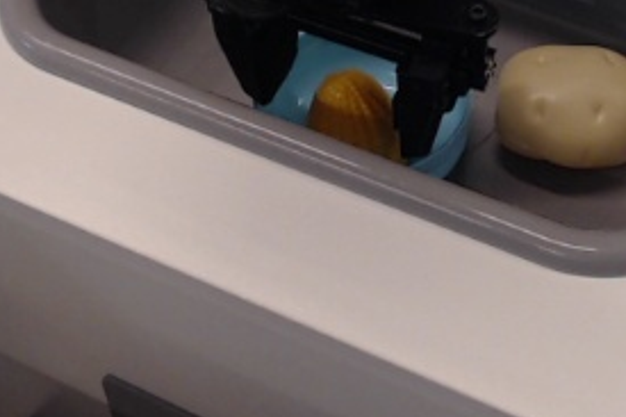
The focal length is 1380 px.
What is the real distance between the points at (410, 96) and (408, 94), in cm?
0.1
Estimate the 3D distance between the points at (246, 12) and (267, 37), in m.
0.023
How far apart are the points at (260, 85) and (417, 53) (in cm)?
6.6
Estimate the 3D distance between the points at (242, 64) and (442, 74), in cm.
7.6
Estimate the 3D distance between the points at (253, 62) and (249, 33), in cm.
1.5
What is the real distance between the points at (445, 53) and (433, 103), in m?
0.017
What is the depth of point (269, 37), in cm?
45.8
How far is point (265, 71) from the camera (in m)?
0.464
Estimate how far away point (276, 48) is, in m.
0.467
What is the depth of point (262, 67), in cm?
46.1
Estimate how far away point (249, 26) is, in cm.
43.9
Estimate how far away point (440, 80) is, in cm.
41.6
